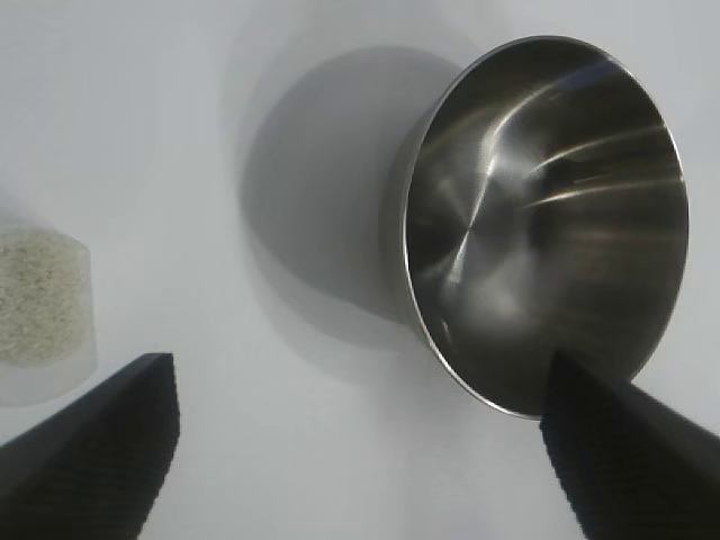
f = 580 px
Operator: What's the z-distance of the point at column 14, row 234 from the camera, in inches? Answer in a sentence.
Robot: From the lens, the point at column 14, row 234 is about 10.6 in away.
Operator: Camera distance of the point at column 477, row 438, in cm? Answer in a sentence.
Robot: Along the camera's viewing axis, the point at column 477, row 438 is 40.7 cm out.
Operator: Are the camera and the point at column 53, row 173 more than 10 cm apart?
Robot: yes
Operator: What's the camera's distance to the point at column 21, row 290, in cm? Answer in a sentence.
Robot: The estimated depth of the point at column 21, row 290 from the camera is 26.9 cm.
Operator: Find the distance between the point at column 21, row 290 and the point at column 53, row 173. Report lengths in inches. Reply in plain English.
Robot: Straight-line distance, the point at column 21, row 290 to the point at column 53, row 173: 2.4 in.
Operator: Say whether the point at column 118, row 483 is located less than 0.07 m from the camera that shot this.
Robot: no
